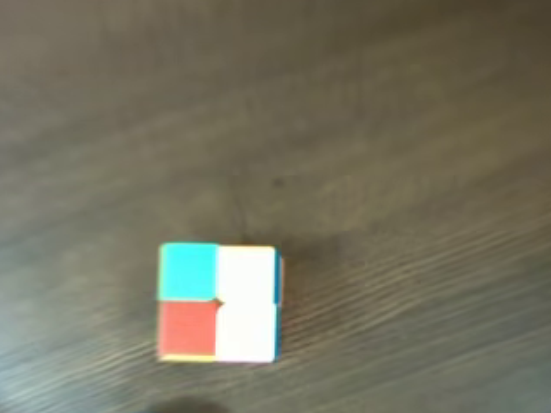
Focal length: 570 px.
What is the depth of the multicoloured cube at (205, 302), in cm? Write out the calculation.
Real size ≈ 5.1 cm
Edges: (160, 302), (280, 302)
Apparent size = 280 - 160 = 120 px
Depth = focal length * real size / apparent size = 570 * 5.1 / 120 = 24.2 cm
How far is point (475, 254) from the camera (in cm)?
29.5
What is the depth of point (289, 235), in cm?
29.6
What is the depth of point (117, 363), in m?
0.288
